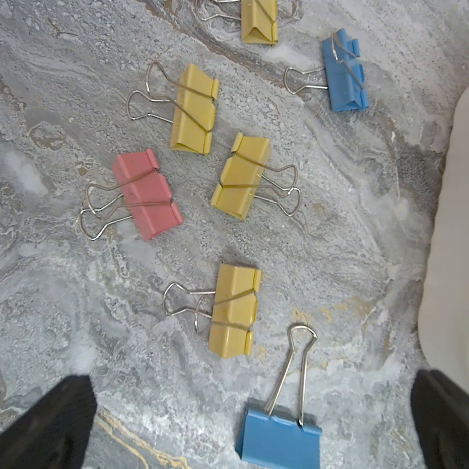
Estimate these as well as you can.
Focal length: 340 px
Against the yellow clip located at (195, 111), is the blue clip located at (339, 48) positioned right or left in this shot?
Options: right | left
right
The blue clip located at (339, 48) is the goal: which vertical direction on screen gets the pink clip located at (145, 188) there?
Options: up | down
up
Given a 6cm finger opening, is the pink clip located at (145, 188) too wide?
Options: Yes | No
No
